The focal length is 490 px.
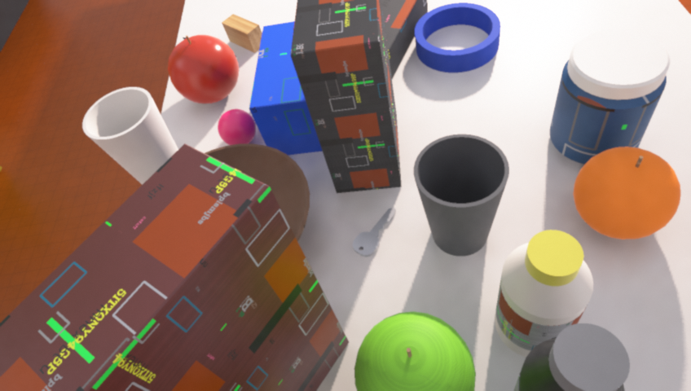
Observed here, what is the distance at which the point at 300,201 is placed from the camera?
0.439 m

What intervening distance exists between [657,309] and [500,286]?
0.131m

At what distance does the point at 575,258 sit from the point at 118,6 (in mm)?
2402

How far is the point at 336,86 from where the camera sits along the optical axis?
14.20 inches

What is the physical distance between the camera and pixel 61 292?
205 mm

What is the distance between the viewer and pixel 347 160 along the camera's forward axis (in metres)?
0.428

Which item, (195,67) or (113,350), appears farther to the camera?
(195,67)

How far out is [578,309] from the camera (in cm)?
28.9

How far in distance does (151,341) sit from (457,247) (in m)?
0.258

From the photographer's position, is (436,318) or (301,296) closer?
(301,296)

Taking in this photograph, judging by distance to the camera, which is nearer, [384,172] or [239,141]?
[384,172]

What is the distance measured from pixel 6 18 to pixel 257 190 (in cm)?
261.7

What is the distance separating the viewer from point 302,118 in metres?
0.466

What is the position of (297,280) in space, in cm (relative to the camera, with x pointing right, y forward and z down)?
(-2.7, 27.5, 4.8)

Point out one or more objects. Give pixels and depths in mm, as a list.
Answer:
- box [349, 90]: 364 mm
- ball [236, 127]: 500 mm
- cup [135, 142]: 440 mm
- key [371, 236]: 430 mm

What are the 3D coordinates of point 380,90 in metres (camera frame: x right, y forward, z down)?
(0.026, 0.363, -0.078)

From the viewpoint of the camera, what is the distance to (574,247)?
10.99 inches

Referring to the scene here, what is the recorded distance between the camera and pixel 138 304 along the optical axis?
0.638 feet
